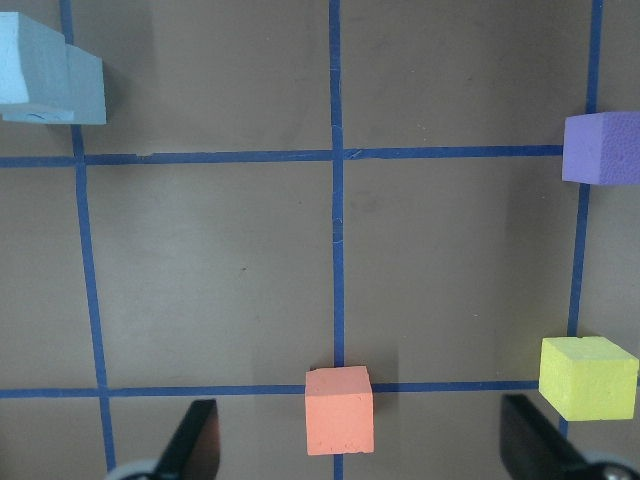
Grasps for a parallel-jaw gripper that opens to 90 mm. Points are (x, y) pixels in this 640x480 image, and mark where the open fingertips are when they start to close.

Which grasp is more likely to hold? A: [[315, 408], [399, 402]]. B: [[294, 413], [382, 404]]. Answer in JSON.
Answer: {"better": "B", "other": "finger_hits_object"}

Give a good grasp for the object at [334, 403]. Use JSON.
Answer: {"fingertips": [[296, 409], [380, 405]]}

